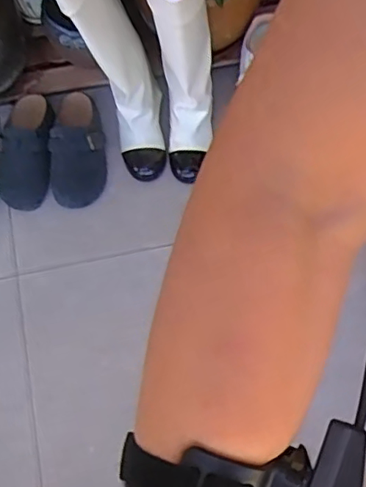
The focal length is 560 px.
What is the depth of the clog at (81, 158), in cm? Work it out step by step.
Edges: (77, 92), (79, 209)
Actual size ≈ 22.5 cm
Size in the image = √((79 - 77)² + (209 - 92)²) = 117 px
Depth = focal length · actual size / size in the image = 560 · 22.5 / 117 = 107.7 cm
